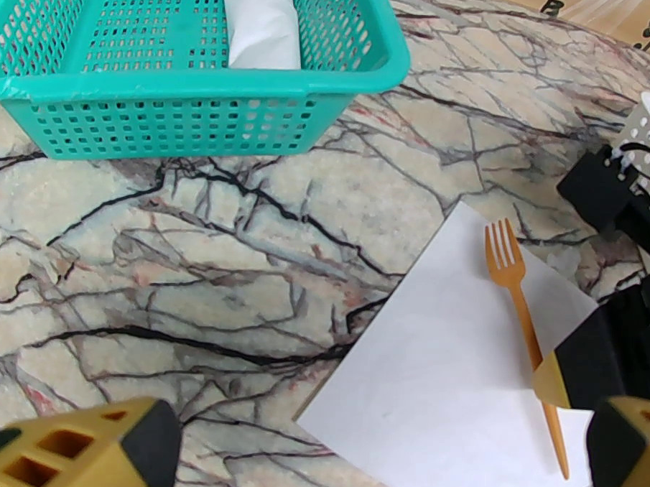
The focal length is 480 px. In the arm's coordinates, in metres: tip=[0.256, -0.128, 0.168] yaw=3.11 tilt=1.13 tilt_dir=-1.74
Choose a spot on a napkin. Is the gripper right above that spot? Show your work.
Napkin: at (434, 388)
Spot straight below the gripper: (278, 463)
Error right in the image ≈ 0.088 m
Error up in the image ≈ 0.047 m
Image right, in the arm's axes = (cos(yaw), sin(yaw)) = (cos(3.11), sin(3.11)) = (-1.000, 0.032)
Image up, in the arm's axes = (-sin(yaw), cos(yaw)) = (-0.032, -1.000)
Move = error right · image right + error up · image up = 0.088 · (-1.000, 0.032) + 0.047 · (-0.032, -1.000) = (-0.090, -0.044) m
Target = tip + move = (0.256, -0.128) + (-0.090, -0.044) = (0.166, -0.172) m
Length of the move = √((-0.090)² + (-0.044)²) = 0.100 m
Lined up (within 0.02 m)? 0.100 ≥ 0.02, so no
